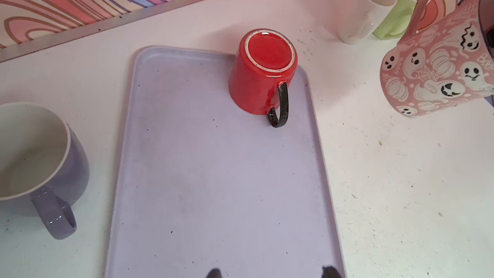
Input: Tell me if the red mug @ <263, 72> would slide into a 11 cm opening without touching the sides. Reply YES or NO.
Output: YES
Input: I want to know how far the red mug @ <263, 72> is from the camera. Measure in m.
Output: approx. 0.356 m
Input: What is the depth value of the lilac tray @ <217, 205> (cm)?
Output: approx. 35.0 cm
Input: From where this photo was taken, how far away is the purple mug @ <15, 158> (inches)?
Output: approx. 11.6 in
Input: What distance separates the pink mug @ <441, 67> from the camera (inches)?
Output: approx. 10.7 in
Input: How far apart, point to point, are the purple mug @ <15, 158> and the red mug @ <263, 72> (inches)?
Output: approx. 11.3 in
